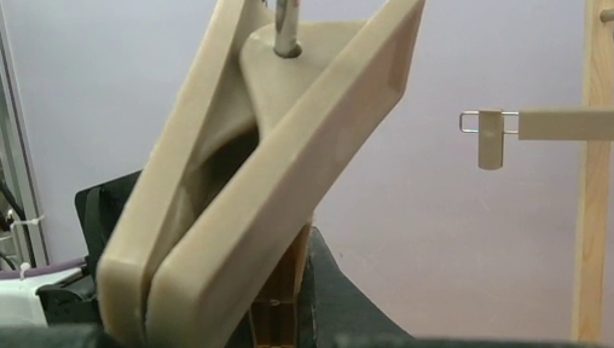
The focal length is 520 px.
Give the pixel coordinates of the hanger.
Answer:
[265,198]

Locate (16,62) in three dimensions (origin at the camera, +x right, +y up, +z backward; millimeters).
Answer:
(-415, 160, -731)

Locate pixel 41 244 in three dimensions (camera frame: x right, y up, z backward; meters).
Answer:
(-0.403, -0.107, -0.782)

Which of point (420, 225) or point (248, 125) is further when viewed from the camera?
point (420, 225)

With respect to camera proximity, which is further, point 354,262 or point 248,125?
point 354,262

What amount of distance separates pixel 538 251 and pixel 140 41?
24.25 inches

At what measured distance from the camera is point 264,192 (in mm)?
67

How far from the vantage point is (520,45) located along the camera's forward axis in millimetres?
652

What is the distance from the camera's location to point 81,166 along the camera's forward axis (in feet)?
2.486

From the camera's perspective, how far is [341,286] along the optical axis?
0.097 m

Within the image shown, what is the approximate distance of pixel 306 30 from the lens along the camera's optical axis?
0.090 metres

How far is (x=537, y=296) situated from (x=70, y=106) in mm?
714

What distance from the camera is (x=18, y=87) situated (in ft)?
2.426

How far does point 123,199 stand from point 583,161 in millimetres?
407

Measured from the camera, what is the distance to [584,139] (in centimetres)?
43.8

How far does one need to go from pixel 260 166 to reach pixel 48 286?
428 millimetres

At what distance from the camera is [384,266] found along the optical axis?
0.744 meters

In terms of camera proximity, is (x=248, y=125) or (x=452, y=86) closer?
(x=248, y=125)
